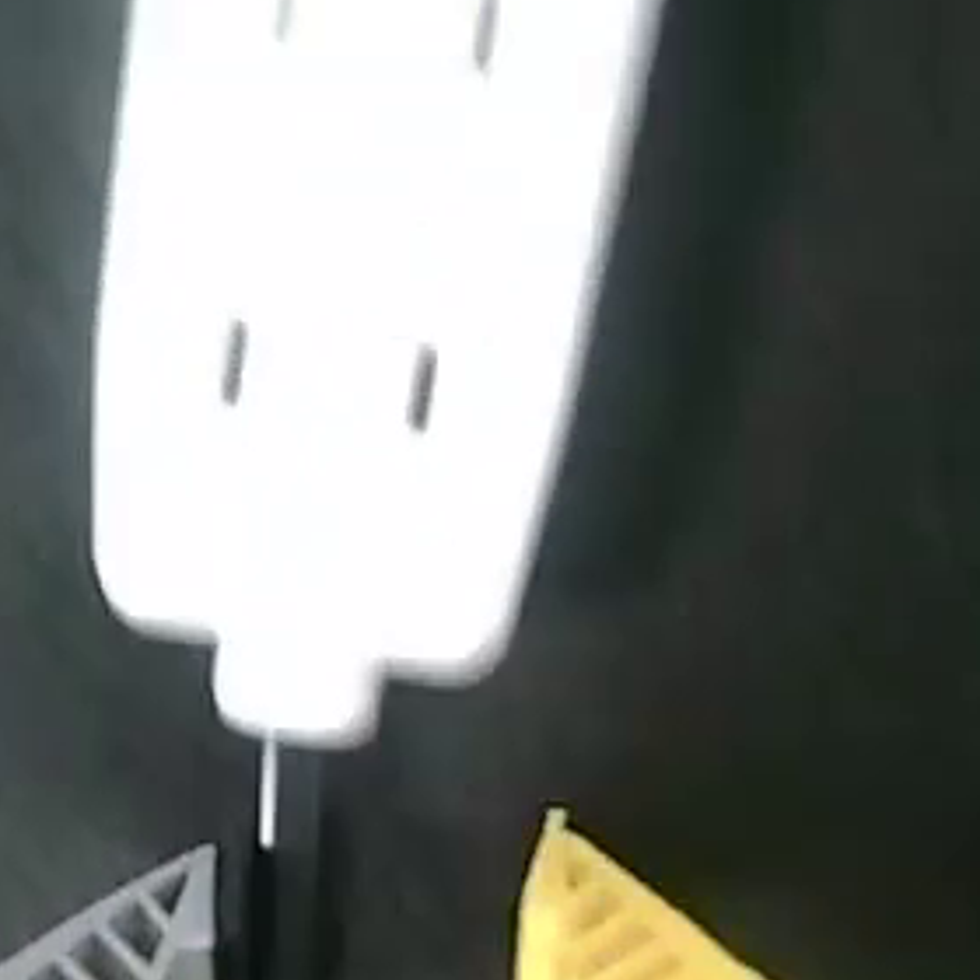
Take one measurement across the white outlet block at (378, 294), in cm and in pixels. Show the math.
Actual size ≈ 2.9 cm
Opposite edges: (104, 259), (590, 321)
Apparent size = sqrt((590 - 104)^2 + (321 - 259)^2) = 490 px
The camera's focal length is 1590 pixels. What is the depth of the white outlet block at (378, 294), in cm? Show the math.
Depth = focal length * actual size / apparent size = 1590 * 2.9 / 490 = 9.4 cm
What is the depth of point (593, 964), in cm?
10.3
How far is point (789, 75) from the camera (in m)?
0.105
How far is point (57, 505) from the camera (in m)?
0.117
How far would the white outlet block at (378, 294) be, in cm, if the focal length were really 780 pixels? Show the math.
Depth = focal length * actual size / apparent size = 780 * 2.9 / 490 = 4.6 cm
